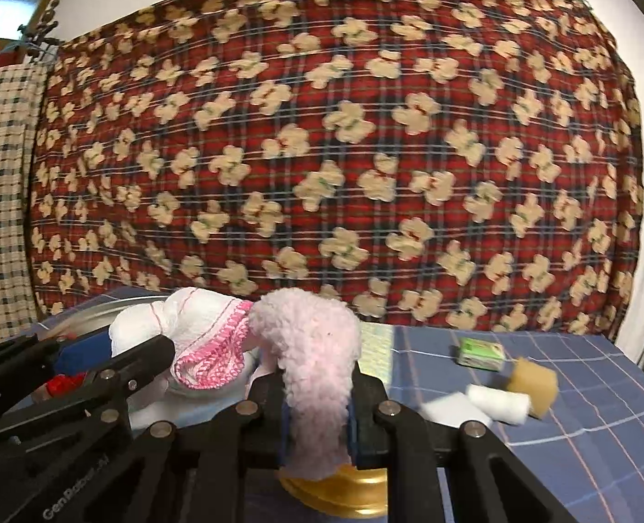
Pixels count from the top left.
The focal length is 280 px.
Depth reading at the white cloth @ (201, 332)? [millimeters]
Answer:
132
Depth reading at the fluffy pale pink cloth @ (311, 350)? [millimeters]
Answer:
87
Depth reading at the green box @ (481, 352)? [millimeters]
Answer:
337
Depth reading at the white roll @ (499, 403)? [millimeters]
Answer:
226
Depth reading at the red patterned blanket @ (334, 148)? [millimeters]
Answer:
420
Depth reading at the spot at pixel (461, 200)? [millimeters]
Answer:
423
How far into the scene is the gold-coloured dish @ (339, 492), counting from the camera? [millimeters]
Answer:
123
